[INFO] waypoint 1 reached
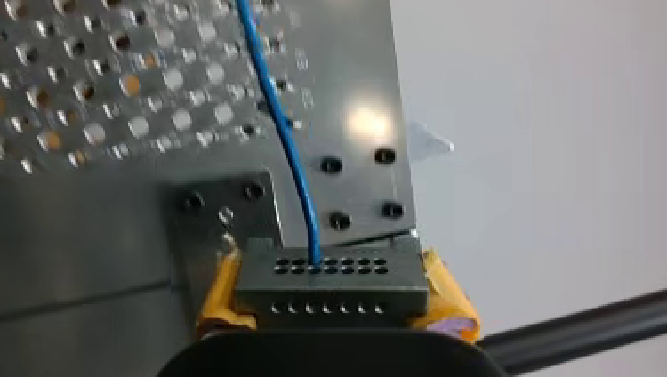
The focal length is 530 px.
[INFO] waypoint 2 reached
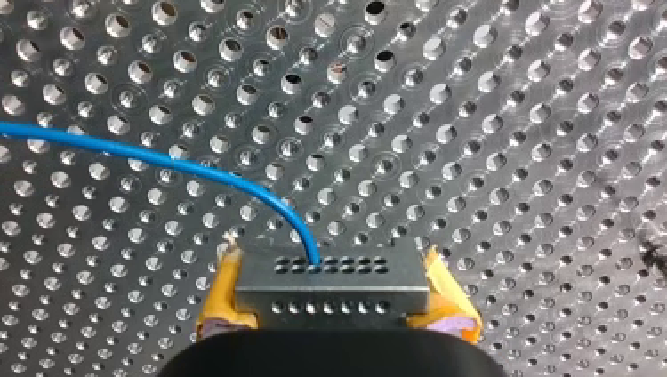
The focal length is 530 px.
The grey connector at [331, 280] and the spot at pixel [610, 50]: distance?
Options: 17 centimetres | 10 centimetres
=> 17 centimetres
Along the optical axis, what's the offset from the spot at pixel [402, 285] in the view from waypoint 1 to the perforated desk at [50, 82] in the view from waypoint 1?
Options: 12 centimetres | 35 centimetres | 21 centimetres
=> 12 centimetres
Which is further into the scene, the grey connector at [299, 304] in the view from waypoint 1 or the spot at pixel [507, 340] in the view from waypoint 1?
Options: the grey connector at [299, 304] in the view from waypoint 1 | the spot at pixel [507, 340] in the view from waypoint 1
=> the spot at pixel [507, 340] in the view from waypoint 1
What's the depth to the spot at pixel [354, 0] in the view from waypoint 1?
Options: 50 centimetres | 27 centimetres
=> 27 centimetres
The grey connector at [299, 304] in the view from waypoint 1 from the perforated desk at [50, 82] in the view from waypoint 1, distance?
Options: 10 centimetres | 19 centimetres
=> 19 centimetres
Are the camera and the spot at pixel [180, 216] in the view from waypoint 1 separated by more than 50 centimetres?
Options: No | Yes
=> No
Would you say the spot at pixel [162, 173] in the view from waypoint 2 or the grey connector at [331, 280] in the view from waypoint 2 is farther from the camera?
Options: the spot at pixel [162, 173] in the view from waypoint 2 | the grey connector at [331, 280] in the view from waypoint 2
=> the spot at pixel [162, 173] in the view from waypoint 2
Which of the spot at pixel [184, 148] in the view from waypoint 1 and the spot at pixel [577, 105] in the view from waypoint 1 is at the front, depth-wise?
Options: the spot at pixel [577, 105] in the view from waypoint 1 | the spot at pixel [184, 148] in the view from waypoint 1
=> the spot at pixel [184, 148] in the view from waypoint 1
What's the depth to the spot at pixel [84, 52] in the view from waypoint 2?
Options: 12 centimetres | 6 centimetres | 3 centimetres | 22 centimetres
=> 22 centimetres
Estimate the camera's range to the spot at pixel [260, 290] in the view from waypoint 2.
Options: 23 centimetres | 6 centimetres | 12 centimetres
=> 12 centimetres
